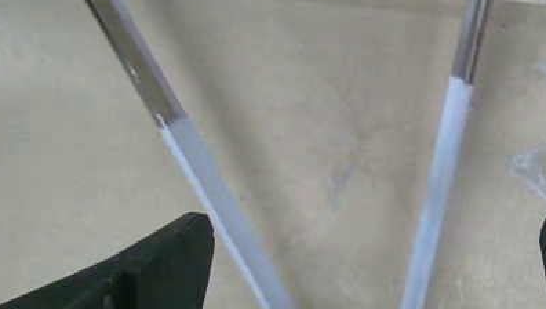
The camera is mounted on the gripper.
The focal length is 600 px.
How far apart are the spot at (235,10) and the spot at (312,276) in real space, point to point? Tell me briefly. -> Roughly 104 mm in a straight line.
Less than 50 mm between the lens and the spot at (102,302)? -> No
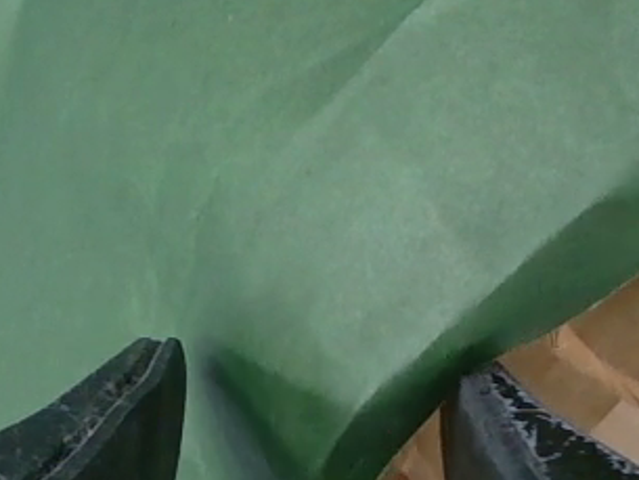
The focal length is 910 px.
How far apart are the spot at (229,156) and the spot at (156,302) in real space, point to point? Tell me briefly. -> Roughly 35 mm in a straight line.
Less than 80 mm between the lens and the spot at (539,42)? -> No
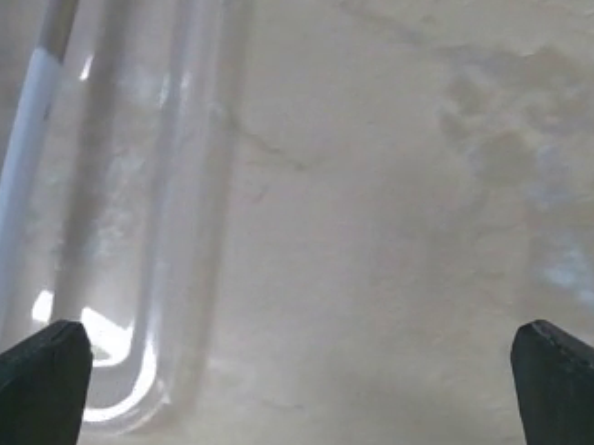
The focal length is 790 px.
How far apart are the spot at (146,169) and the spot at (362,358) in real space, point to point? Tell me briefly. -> Roughly 100 mm in a straight line.
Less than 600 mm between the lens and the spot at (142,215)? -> Yes
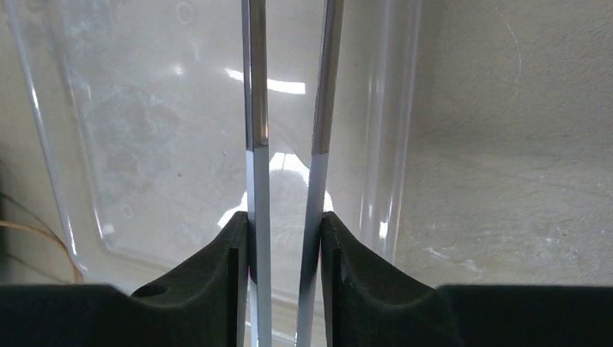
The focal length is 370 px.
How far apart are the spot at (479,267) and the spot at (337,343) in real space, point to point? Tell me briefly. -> Roughly 128 mm in a straight line.
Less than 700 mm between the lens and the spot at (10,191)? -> Yes
